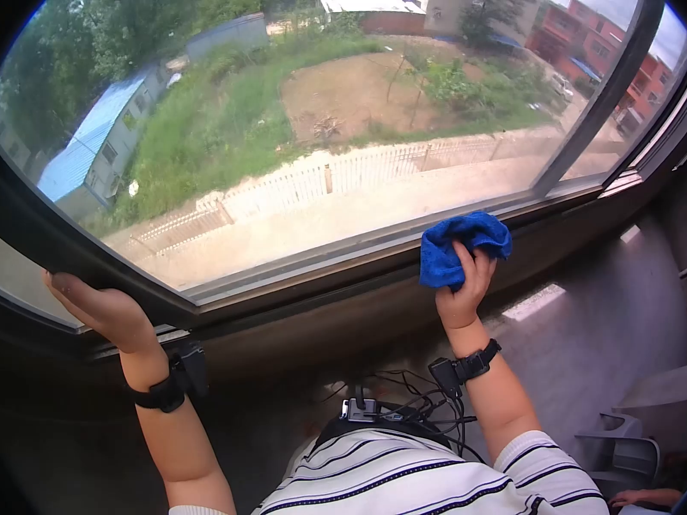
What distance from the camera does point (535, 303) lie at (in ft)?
4.732

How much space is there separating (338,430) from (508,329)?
4.764 feet

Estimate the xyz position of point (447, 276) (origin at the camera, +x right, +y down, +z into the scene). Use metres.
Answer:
(0.126, 0.022, 0.302)

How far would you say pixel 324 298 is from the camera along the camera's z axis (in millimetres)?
383

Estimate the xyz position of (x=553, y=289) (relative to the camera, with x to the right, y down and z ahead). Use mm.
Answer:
(1560, 234, 1500)

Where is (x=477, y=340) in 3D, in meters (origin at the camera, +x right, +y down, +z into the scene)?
(0.197, 0.122, 0.340)

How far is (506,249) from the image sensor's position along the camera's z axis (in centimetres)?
36.2

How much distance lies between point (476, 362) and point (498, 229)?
191mm

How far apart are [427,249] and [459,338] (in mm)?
151

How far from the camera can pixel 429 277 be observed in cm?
31.2

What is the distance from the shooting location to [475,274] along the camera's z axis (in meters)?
0.316

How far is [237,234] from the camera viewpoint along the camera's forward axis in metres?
0.456

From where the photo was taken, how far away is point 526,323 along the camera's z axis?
1.388 meters

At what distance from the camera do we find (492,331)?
4.640 ft

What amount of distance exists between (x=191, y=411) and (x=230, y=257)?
0.257 m

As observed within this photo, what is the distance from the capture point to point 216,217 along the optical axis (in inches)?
216.02
